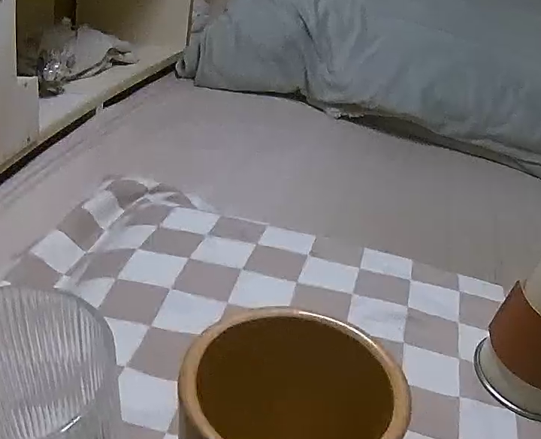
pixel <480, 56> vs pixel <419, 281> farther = pixel <480, 56>
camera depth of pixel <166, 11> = 1030 mm
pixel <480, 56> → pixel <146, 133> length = 578 mm
